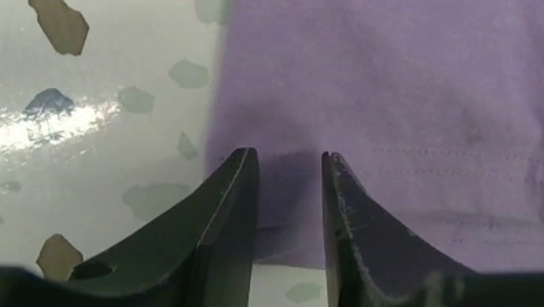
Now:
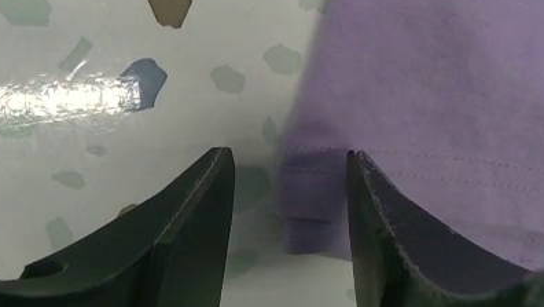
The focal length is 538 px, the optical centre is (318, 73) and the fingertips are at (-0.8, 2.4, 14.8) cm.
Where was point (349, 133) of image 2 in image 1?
[267, 139]
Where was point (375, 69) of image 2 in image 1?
[282, 73]
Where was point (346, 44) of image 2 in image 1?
[251, 52]
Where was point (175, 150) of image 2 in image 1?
[92, 176]
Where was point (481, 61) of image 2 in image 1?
[386, 54]
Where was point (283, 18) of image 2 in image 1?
[184, 34]
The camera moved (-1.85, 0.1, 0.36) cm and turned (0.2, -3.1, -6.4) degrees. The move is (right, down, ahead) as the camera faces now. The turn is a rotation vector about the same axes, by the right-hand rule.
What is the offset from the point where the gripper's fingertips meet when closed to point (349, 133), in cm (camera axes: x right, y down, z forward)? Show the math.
In image 1: (267, 139)
Lens distortion: small
With the camera's turn undone = (267, 139) rotated by (-0.2, 3.1, 6.4) degrees = (289, 136)
Disparity in x = 289 - 349 = -60 px
Pixels from centre = 289 - 318 = -29 px
Depth = (focal length * move right - pixels from centre * move ahead) / disparity = (538 * (-1.85) - (-29) * 0.36) / (-60) = (-995.3 - (-10.44)) / (-60) = -984.86 / (-60) = 16.4 cm
Right of the camera = (x - centre x) * depth / focal length = (349 - 318) * 16.4 / 538 = 0.9 cm
Down from the camera = (y - centre y) * depth / focal length = (133 - 73) * 16.4 / 538 = 1.8 cm
Offset = (right, down, depth) - fingertips = (0.9, 1.8, 16.4) - (-0.8, 2.4, 14.8) = (1.7, -0.6, 1.6) cm
Between the fingers? maybe
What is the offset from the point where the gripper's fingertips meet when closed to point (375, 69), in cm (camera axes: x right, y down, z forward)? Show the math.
In image 1: (282, 73)
Lens distortion: small
With the camera's turn undone = (282, 73) rotated by (-0.2, 3.1, 6.4) degrees = (311, 72)
Disparity in x = 311 - 375 = -64 px
Pixels from centre = 311 - 318 = -7 px
Depth = (focal length * move right - pixels from centre * move ahead) / disparity = (538 * (-1.85) - (-7) * 0.36) / (-64) = (-995.3 - (-2.52)) / (-64) = -992.78 / (-64) = 15.5 cm
Right of the camera = (x - centre x) * depth / focal length = (375 - 318) * 15.5 / 538 = 1.6 cm
Down from the camera = (y - centre y) * depth / focal length = (69 - 73) * 15.5 / 538 = -0.1 cm
Offset = (right, down, depth) - fingertips = (1.6, -0.1, 15.5) - (-0.8, 2.4, 14.8) = (2.4, -2.5, 0.7) cm
Between the fingers? no
